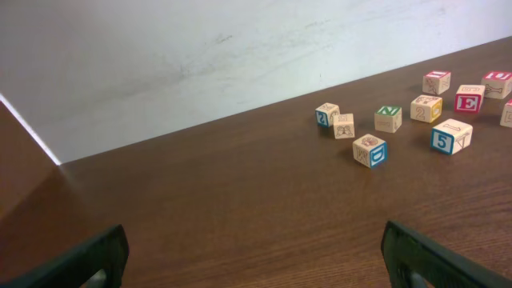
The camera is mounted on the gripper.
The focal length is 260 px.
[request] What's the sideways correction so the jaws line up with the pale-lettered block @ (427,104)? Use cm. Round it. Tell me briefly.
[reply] Should be 25 centimetres right.
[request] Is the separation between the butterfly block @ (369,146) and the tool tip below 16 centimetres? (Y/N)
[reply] N
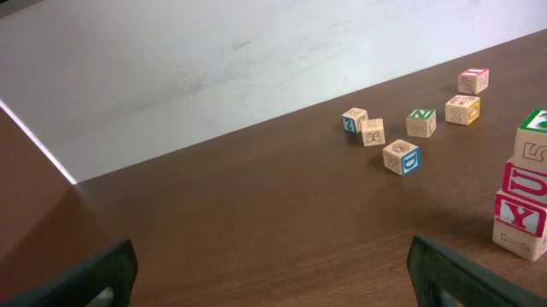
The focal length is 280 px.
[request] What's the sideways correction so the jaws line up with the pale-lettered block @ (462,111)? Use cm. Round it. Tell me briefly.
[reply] Should be 26 centimetres right.
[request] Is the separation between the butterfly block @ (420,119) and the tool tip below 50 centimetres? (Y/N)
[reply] Y
